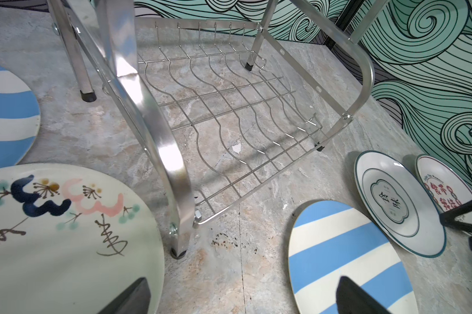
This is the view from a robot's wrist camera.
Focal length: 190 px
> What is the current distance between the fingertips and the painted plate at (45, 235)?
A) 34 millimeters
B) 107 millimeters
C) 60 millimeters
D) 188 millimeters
D
